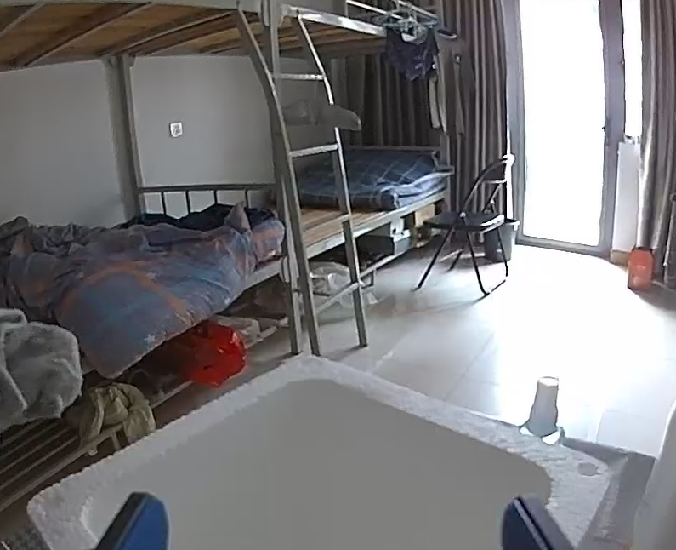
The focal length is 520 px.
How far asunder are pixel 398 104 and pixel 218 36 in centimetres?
187.8

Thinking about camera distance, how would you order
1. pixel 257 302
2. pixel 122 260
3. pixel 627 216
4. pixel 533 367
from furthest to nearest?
pixel 627 216
pixel 257 302
pixel 533 367
pixel 122 260

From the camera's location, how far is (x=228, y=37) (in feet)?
7.901

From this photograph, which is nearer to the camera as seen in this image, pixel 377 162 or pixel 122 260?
pixel 122 260

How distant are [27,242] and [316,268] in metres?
1.376

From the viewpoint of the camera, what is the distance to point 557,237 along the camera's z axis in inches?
146.67

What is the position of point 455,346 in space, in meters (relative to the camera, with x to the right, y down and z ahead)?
(0.533, 0.314, 2.312)

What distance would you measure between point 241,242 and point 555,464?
155.3 centimetres

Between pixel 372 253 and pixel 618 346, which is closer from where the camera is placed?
pixel 618 346

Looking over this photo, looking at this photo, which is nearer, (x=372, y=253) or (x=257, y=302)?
(x=257, y=302)

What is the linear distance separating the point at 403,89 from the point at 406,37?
1075 mm

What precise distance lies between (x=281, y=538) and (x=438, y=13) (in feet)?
12.683

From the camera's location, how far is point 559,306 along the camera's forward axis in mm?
2699

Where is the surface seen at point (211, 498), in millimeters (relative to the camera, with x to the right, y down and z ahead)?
(-62, 106, 230)

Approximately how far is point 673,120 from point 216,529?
11.985ft

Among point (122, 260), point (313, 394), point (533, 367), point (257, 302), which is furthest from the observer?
point (257, 302)

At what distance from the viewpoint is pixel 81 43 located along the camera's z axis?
6.205ft

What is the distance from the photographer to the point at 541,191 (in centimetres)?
370.5

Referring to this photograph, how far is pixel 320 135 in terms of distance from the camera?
2222mm

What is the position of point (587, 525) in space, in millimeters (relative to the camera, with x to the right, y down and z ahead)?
(89, 84, 152)

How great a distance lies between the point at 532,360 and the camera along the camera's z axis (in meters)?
2.138

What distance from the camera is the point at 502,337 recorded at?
237.2 centimetres

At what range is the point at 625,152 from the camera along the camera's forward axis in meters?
3.263
